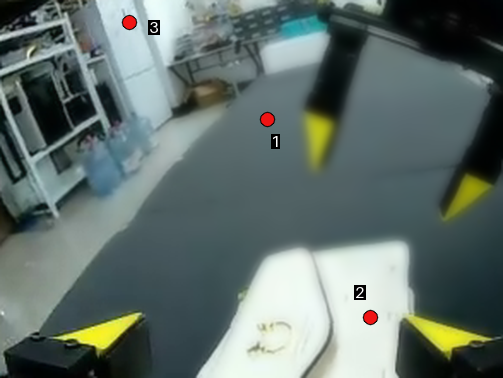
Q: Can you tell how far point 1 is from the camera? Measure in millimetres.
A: 924mm
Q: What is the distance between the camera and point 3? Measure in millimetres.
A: 4534mm
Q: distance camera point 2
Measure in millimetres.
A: 228mm
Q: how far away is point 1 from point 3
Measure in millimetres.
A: 4569mm
